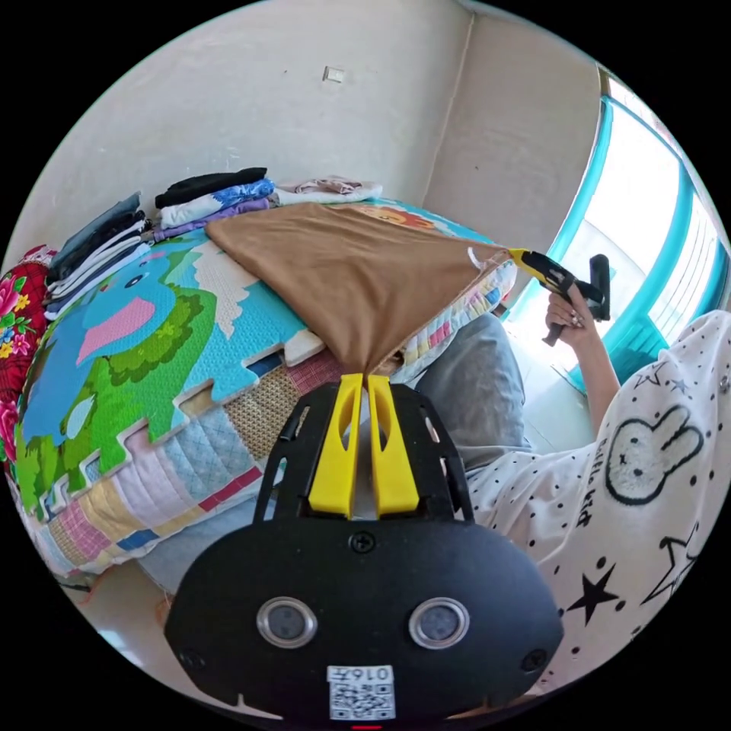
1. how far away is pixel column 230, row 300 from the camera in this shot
9.8 in
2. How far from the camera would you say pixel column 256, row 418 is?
8.1 in
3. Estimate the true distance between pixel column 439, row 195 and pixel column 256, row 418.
81.6 in
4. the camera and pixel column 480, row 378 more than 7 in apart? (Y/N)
Y
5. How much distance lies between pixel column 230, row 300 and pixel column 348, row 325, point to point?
6.8 in
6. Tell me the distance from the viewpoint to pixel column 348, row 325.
9.5 in
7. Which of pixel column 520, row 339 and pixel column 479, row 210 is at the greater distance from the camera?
pixel column 520, row 339
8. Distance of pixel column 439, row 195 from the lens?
54.6 in
